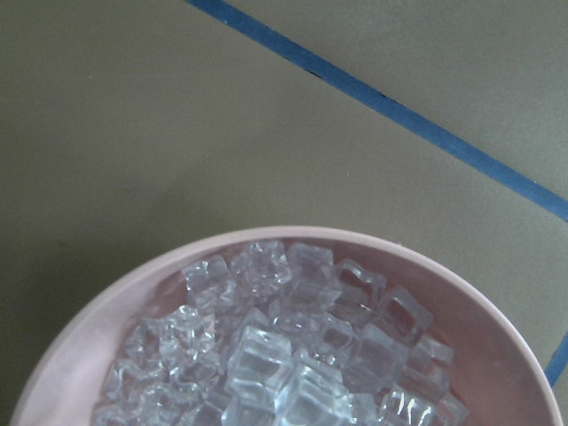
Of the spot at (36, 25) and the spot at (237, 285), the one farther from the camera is the spot at (36, 25).
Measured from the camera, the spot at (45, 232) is 23.0 centimeters away.
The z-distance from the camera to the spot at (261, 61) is 22.6 centimeters.
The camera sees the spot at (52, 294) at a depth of 23.3 centimeters.
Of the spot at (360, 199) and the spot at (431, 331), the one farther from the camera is the spot at (360, 199).
